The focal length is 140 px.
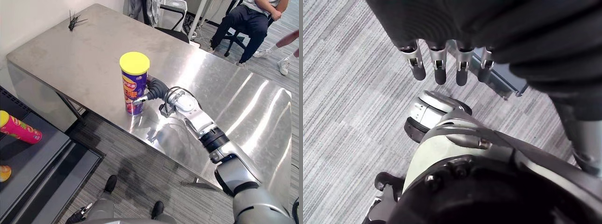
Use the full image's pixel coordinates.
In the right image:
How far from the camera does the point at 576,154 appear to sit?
4.20 inches

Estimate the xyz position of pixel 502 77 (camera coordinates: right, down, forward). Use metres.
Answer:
(0.142, -0.121, 0.442)

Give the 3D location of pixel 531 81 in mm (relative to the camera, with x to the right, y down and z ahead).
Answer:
(38, -18, 72)

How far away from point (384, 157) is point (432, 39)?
1.846 feet

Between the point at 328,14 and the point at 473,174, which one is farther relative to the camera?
the point at 328,14

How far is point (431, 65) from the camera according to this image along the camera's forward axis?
0.552 m

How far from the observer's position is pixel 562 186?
87 mm

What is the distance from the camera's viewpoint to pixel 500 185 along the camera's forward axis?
94mm

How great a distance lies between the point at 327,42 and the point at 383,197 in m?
0.563

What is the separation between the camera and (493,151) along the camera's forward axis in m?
0.116

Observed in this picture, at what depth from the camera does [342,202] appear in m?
0.529

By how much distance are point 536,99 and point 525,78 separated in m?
0.623

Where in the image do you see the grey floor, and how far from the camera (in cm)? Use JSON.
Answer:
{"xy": [340, 93], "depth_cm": 51.3}

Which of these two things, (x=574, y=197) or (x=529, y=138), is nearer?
(x=574, y=197)

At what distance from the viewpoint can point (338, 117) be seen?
51.6 cm

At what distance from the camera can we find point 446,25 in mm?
71

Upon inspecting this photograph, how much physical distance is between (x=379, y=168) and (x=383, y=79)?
0.334m
